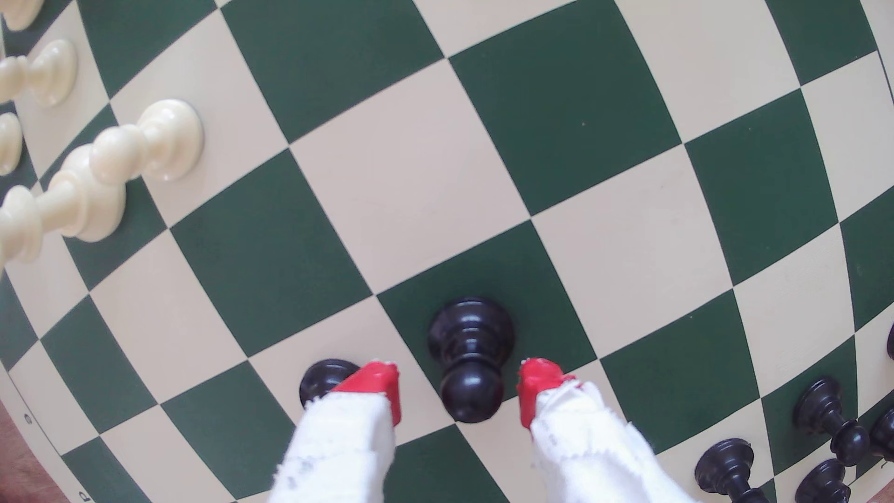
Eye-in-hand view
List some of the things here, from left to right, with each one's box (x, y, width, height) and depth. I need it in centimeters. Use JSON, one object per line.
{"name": "green and white chessboard", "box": [0, 0, 894, 503], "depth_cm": 11.7}
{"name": "white chess piece", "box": [0, 145, 125, 121], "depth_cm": 9.8}
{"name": "white chess piece", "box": [90, 99, 113, 86], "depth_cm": 10.1}
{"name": "black chess pawn", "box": [299, 359, 60, 47], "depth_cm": 12.4}
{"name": "black chess pawn", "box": [427, 297, 88, 126], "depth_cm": 11.4}
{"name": "black chess pawn", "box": [694, 438, 74, 65], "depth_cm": 13.2}
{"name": "black chess pawn", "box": [793, 376, 77, 90], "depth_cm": 12.8}

